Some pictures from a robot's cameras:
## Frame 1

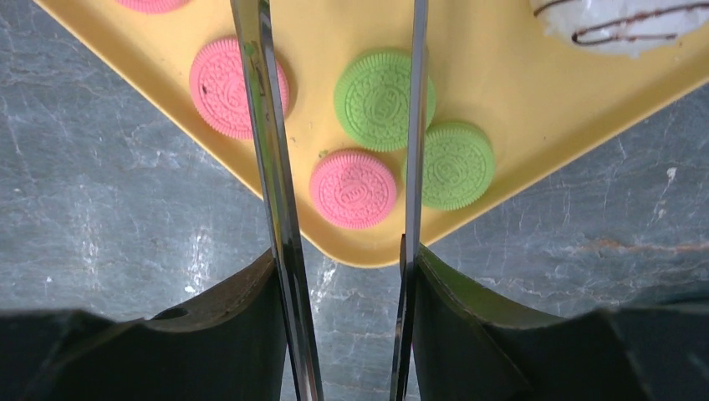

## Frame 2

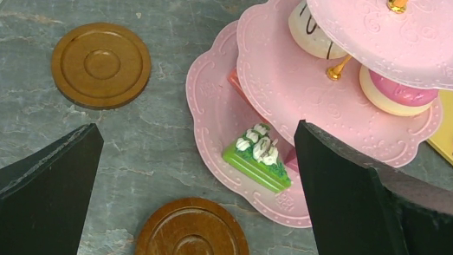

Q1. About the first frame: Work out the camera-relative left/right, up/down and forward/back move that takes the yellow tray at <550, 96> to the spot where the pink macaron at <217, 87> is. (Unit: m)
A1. left 0.148, up 0.004, back 0.001

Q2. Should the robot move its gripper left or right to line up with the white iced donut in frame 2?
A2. right

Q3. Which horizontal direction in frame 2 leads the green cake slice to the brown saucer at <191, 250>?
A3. left

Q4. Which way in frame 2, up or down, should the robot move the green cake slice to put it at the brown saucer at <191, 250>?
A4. down

